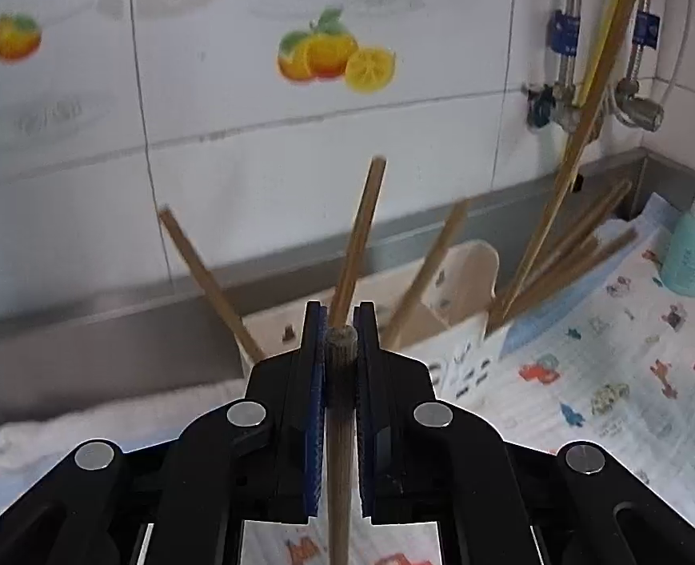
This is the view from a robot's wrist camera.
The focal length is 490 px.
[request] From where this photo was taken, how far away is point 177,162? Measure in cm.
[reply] 32.4
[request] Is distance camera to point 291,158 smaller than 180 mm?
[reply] Nope
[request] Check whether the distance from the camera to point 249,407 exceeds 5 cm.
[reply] Yep
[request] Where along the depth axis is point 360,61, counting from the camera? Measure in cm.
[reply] 34.7
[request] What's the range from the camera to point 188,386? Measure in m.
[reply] 0.404
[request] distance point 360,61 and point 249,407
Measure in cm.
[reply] 32.2
